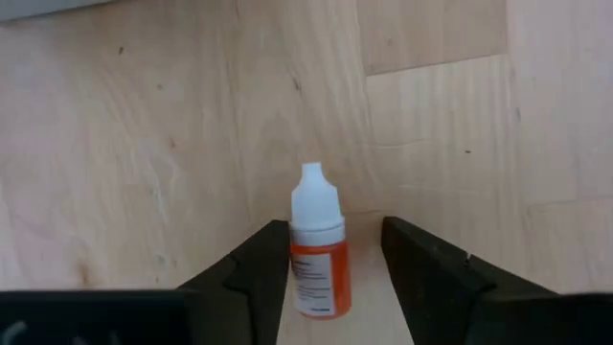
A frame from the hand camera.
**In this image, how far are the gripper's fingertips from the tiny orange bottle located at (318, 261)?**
2.3cm

